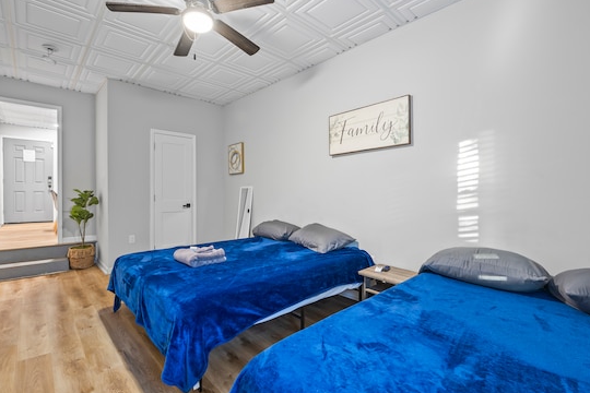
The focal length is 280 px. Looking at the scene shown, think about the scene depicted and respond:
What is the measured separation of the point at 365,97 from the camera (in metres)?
3.13

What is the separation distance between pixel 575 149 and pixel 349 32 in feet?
6.85

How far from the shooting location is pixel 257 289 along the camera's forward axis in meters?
2.08

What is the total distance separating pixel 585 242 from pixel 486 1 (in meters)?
1.94

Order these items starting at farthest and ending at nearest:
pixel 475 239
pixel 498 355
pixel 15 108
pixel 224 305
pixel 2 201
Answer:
pixel 2 201
pixel 15 108
pixel 475 239
pixel 224 305
pixel 498 355

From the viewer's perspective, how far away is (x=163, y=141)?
4.40 metres

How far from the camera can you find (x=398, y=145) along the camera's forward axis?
2889 mm

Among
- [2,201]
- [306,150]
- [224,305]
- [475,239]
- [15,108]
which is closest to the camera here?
[224,305]

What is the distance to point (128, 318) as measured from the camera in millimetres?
2675

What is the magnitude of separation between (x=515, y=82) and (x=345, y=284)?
7.06 feet

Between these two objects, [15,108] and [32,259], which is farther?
[15,108]

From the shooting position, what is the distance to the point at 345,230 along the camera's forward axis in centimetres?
337

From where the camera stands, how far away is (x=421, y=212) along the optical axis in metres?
2.76

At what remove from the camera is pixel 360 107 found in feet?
10.4

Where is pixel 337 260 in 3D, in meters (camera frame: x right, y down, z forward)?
(0.39, 0.60, 2.75)

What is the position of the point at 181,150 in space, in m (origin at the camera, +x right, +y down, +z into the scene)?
(-1.95, -0.80, 4.63)

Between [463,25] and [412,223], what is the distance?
1.78m

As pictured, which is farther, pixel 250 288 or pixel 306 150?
pixel 306 150

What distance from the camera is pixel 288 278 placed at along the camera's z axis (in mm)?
2301

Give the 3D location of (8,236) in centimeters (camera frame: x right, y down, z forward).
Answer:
(-553, 77, 501)

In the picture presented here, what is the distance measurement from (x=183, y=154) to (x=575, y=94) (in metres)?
4.62

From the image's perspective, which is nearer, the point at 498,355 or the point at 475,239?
the point at 498,355

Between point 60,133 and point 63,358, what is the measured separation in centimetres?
364
